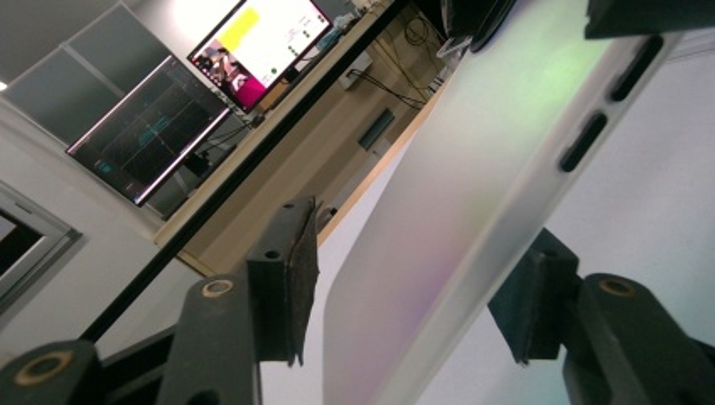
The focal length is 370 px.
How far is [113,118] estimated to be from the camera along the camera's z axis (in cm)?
157.4

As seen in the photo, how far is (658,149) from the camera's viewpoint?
19.7 cm

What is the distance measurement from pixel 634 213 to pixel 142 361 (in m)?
0.212

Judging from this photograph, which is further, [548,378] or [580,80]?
[548,378]

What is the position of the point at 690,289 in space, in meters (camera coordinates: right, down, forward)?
(0.130, 0.034, 0.141)

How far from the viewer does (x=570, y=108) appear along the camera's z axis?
0.207 ft

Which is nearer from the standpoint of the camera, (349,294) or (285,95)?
(349,294)

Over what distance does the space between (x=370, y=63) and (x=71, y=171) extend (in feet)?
4.036

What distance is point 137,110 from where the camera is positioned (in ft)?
5.261

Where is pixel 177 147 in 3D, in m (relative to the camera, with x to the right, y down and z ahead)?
(-0.824, -0.249, 1.674)

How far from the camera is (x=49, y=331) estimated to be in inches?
46.21

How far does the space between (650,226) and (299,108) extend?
1.057m

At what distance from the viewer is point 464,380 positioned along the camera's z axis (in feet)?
0.606

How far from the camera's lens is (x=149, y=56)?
160.9cm

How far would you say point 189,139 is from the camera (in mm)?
1690

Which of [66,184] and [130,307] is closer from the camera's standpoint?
[66,184]

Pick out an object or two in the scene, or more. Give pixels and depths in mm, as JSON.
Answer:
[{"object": "case", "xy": [471, 194], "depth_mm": 81}]

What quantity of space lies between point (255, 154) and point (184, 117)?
0.787 metres
